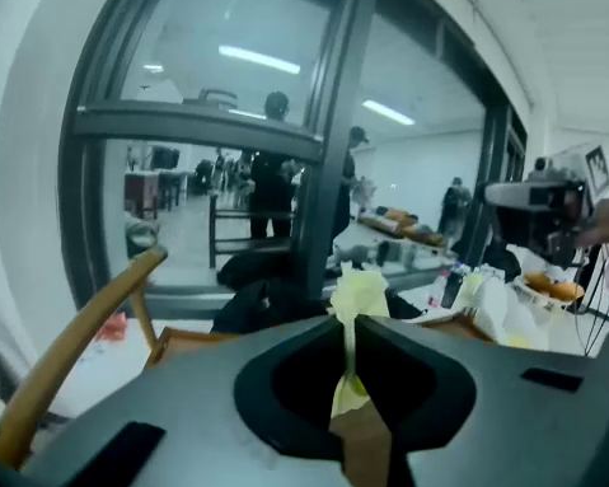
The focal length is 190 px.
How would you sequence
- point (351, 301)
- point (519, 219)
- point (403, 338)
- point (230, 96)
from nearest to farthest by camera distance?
point (403, 338), point (351, 301), point (519, 219), point (230, 96)

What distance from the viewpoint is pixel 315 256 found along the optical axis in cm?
72.9

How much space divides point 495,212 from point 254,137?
2.079 ft

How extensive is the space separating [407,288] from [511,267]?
140.7 cm

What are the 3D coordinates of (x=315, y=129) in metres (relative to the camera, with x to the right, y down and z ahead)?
(0.028, -0.394, 0.596)

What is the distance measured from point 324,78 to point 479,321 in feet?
4.355

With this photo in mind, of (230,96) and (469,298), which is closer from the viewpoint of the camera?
(230,96)

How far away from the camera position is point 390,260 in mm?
1504

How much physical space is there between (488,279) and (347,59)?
137.3cm

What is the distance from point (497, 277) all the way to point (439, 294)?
1.727 feet

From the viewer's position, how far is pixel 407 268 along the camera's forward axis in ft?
4.472

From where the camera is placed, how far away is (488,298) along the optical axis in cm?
75.1

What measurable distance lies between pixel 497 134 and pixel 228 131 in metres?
2.140

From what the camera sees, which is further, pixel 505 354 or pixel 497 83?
pixel 497 83

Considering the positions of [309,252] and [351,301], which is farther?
[309,252]

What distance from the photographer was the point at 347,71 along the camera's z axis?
1.688 feet

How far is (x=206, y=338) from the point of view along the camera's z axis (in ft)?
0.994

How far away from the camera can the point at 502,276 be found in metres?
1.201

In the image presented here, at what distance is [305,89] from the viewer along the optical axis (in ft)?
1.928

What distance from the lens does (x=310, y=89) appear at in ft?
1.942

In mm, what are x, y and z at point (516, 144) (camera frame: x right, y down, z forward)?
(2288, -1066, 1134)

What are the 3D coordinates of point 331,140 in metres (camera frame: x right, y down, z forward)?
(0.082, -0.352, 0.595)

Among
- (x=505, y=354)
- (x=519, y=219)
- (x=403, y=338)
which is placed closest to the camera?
(x=505, y=354)
